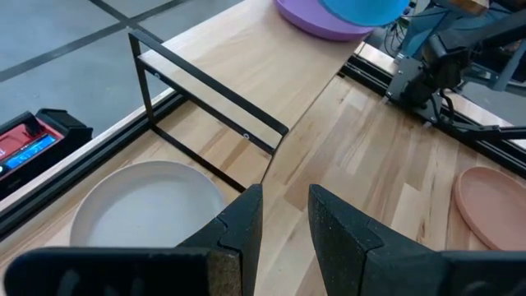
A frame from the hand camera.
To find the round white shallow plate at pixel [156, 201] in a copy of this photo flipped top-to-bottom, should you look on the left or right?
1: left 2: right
1: left
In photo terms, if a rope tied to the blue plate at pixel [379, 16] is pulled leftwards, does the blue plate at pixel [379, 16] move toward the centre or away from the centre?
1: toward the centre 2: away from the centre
1: toward the centre
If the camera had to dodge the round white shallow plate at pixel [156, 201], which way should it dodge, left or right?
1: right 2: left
1: right
